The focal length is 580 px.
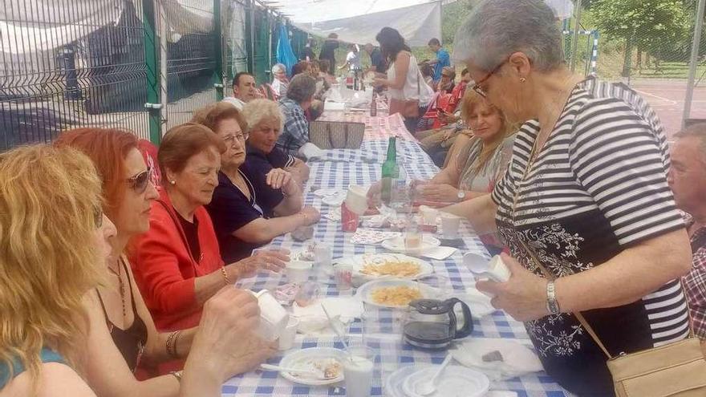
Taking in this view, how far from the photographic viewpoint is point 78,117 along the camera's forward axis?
3.20 meters

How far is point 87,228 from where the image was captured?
3.74 feet

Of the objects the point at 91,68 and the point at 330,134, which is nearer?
the point at 91,68

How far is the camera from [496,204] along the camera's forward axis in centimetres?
219

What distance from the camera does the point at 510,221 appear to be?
5.45 ft

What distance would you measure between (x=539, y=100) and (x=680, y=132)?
53.3 inches

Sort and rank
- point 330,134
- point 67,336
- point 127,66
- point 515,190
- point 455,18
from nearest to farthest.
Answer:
point 67,336 < point 515,190 < point 127,66 < point 330,134 < point 455,18

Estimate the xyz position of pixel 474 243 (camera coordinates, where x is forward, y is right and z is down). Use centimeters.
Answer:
(287, 60, 22)

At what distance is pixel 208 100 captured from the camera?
7.58m

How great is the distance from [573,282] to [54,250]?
109cm

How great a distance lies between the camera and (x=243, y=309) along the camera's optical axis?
4.54ft

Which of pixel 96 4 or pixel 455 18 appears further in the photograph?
pixel 455 18

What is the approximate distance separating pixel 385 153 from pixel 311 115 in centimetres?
258

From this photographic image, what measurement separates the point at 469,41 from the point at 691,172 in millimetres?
1351

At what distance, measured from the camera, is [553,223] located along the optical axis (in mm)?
1460

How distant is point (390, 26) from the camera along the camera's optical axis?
1396 centimetres

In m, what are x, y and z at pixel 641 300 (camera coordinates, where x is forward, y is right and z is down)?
(1.42, 0.70, 0.25)

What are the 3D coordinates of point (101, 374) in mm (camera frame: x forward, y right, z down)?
(1469, -633, 442)

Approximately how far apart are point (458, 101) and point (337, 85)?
4959 millimetres

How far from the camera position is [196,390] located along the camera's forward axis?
1.37 meters

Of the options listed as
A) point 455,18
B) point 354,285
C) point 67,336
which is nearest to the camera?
point 67,336

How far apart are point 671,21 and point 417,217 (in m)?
10.7
